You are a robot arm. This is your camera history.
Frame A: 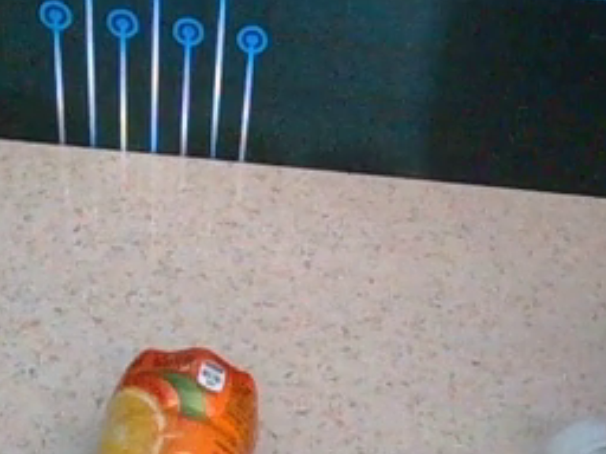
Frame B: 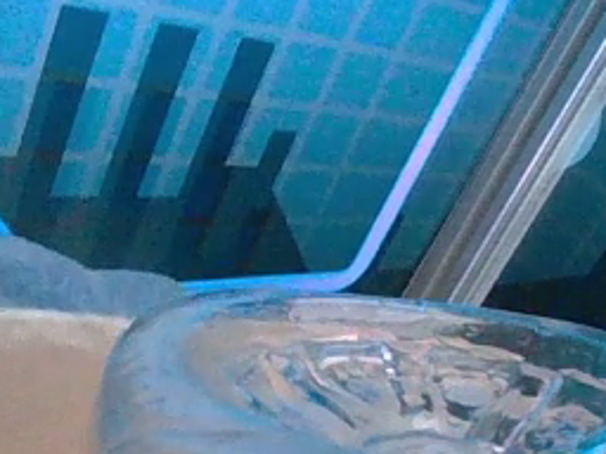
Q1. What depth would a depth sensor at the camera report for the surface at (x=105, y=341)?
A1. 0.198 m.

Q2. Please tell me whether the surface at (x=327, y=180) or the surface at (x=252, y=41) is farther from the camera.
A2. The surface at (x=327, y=180).

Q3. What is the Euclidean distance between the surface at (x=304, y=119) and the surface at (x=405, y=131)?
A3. 0.078 m.

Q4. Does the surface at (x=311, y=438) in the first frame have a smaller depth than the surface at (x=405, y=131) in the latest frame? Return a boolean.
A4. True

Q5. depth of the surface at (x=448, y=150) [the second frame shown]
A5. 0.562 m.

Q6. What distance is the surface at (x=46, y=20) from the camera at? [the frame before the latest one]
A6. 0.553 m.

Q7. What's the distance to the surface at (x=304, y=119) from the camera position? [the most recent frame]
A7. 0.473 m.

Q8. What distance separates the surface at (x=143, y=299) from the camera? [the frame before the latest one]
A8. 0.503 m.

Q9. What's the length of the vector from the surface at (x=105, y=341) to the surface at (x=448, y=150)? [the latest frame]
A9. 0.393 m.

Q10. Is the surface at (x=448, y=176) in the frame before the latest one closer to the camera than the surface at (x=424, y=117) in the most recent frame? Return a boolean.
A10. False

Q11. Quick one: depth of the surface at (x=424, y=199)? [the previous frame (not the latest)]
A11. 0.603 m.

